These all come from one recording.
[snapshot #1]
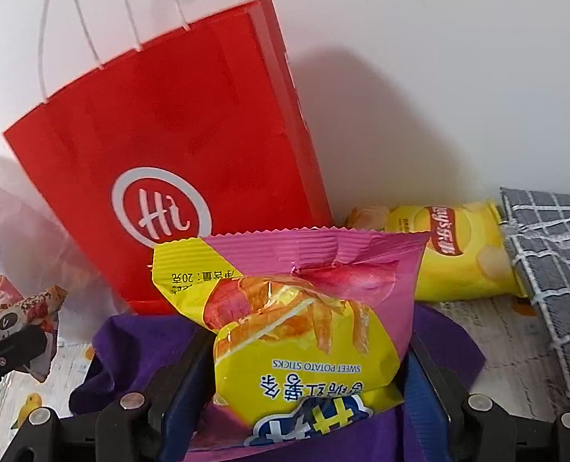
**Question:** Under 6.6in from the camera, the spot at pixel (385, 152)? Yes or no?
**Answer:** No

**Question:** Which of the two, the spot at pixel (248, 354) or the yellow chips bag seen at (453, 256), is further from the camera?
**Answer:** yellow chips bag seen at (453, 256)

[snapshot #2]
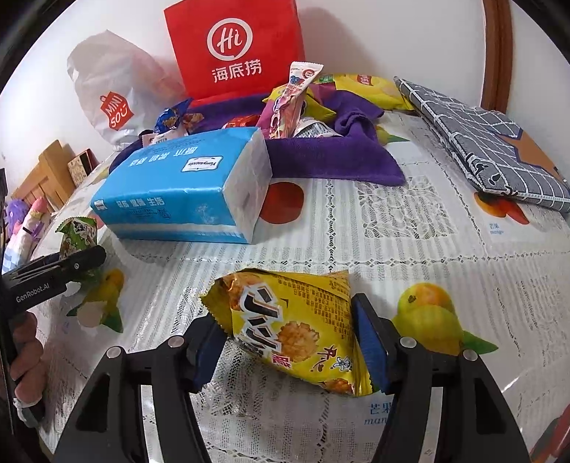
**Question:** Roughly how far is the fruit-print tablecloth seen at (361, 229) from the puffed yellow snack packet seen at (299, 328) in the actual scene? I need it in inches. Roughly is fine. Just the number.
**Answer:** 4

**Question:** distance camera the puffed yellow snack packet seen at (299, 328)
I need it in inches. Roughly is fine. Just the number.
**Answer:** 3

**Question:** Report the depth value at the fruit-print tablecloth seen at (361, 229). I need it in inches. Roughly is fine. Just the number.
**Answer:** 6

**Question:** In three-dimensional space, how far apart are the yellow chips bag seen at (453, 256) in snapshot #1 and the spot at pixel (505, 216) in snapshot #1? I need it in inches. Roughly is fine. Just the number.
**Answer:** 4

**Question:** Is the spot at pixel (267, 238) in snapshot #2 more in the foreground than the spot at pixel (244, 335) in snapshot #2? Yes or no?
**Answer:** No

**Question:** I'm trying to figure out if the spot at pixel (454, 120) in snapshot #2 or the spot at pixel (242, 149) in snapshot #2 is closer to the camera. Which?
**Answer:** spot at pixel (242, 149) in snapshot #2

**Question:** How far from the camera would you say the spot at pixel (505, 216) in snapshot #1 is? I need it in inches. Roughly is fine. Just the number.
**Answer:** 13

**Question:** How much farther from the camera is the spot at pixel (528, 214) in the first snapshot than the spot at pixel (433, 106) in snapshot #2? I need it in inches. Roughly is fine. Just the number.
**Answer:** 3

